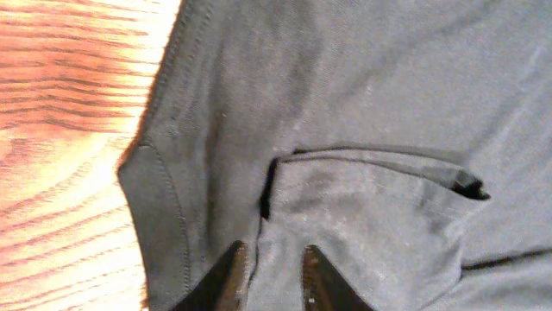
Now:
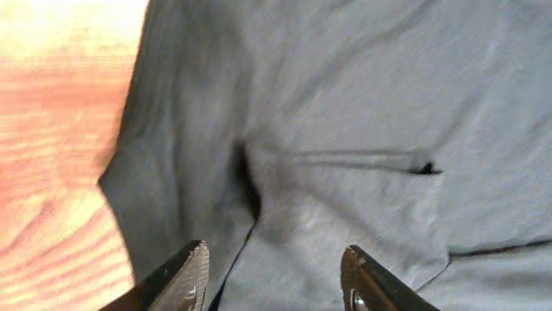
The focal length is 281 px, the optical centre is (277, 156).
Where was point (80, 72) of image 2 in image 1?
out of view
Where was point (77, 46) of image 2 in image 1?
out of view
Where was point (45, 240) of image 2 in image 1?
[9, 192]
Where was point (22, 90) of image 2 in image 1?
out of view
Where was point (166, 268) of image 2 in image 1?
on the gripper
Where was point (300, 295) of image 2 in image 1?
hidden
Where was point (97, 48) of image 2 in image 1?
out of view
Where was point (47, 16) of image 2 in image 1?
out of view
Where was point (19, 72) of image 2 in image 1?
out of view
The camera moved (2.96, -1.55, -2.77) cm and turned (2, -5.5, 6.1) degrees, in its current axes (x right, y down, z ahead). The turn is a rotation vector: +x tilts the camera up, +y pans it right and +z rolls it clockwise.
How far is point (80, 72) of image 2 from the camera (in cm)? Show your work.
In image 1: out of view, so can't triangulate
Estimated depth: about 13.2 cm
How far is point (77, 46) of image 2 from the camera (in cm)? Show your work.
In image 1: out of view, so can't triangulate
Estimated depth: about 13.0 cm
